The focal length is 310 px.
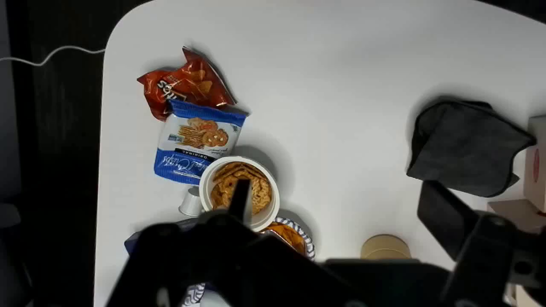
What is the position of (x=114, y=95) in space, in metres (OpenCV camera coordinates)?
(-0.339, -0.125, 0.662)

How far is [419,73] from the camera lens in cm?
50.0

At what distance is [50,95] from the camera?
1722mm

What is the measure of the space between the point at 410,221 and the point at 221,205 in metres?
0.38

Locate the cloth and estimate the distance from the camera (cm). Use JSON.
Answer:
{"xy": [469, 149], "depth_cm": 48.1}

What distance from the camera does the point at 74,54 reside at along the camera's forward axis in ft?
5.28

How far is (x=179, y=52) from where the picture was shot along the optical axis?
593 millimetres

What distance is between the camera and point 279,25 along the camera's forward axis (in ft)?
1.74

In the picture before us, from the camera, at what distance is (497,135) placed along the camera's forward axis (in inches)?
18.48

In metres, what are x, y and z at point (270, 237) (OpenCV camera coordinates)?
(-0.002, 0.026, 0.098)

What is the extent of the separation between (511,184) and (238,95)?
1.542 feet

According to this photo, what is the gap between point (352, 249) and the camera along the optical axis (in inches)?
24.98

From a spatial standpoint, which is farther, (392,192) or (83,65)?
(83,65)

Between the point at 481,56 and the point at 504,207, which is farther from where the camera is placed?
the point at 504,207

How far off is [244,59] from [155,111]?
0.20m

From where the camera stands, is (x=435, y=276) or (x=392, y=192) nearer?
(x=435, y=276)

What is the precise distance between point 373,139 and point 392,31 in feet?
0.58

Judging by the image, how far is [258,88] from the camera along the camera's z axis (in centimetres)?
57.7
